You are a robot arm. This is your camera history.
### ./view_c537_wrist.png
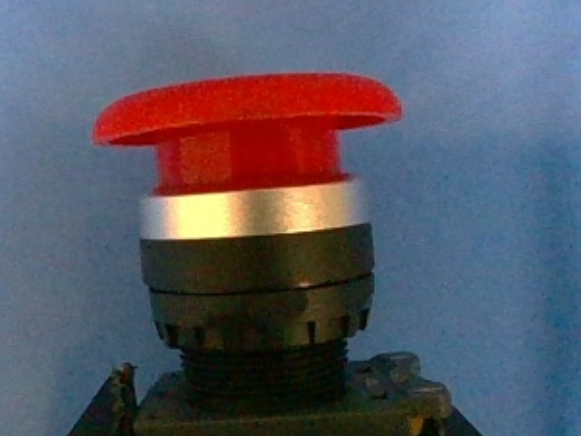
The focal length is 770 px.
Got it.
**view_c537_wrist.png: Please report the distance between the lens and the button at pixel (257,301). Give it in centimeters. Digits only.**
8.4

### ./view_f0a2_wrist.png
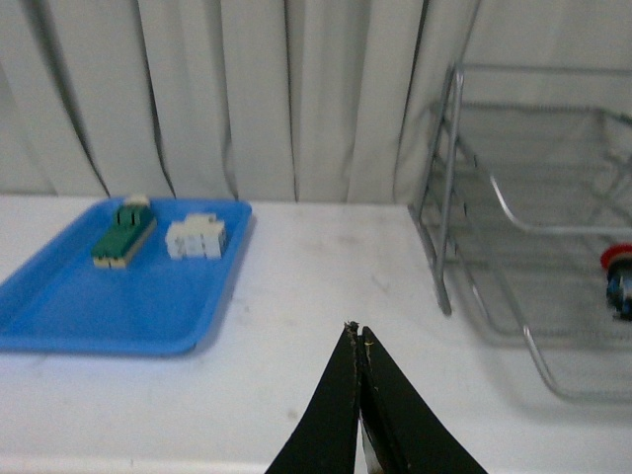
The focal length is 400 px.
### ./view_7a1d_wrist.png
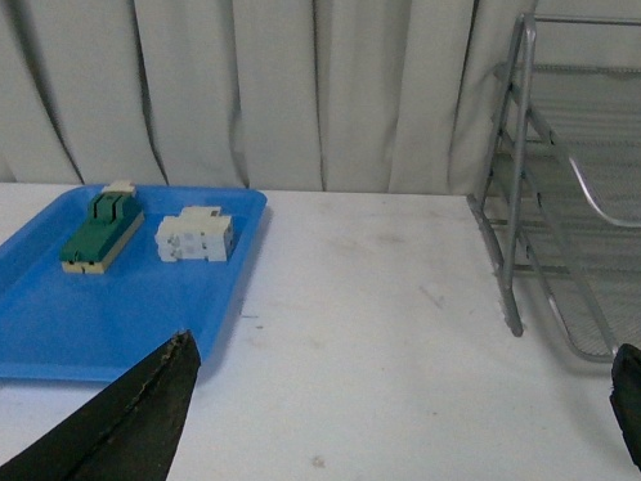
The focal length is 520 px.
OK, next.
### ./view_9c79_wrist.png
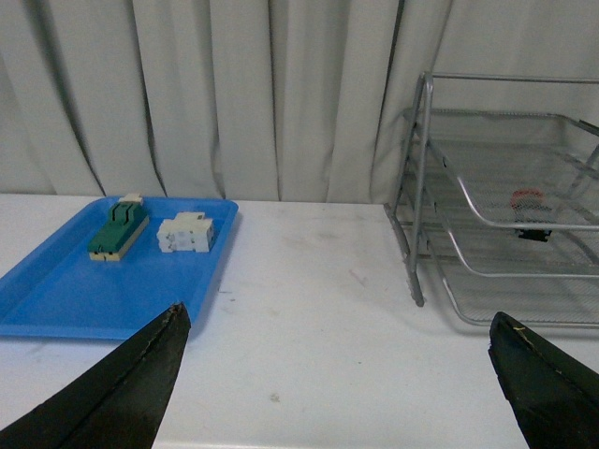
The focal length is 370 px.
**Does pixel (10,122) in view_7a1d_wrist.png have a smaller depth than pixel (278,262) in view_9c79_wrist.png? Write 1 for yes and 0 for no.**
0

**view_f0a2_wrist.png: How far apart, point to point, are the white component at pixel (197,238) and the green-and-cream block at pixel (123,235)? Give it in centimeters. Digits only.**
11.3

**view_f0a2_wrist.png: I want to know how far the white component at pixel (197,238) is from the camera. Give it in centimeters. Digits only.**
56.8

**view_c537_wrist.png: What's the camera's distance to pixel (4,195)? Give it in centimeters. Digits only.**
12.2

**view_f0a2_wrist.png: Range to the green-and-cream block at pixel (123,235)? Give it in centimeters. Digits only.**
58.0

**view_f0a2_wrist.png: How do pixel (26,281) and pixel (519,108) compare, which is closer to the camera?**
pixel (26,281)

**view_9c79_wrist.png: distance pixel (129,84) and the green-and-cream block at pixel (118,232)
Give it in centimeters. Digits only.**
24.4

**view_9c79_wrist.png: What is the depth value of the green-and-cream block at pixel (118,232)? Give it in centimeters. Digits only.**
58.5

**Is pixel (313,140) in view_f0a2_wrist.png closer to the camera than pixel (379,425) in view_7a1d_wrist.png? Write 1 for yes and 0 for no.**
0

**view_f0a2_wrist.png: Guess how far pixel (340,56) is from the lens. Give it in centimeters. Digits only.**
57.3

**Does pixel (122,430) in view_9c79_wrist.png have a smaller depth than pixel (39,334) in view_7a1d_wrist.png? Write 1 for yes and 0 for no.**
1

